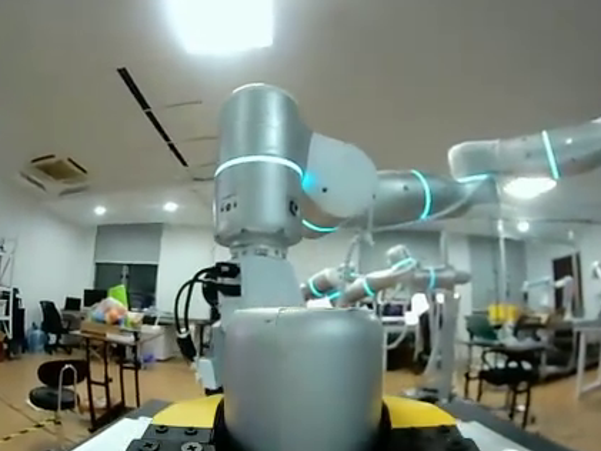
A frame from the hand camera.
The range from the camera to the point at (421, 231) is 514 centimetres.
Of the point at (134, 274) and the point at (97, 184), nearest the camera position is the point at (97, 184).
The point at (460, 381) appears at a camera distance of 249 centimetres.
The estimated depth of the point at (381, 167) from the camera is 351 centimetres.
Comparing the point at (189, 174) and the point at (274, 370), the smaller distance from the camera belongs to the point at (274, 370).
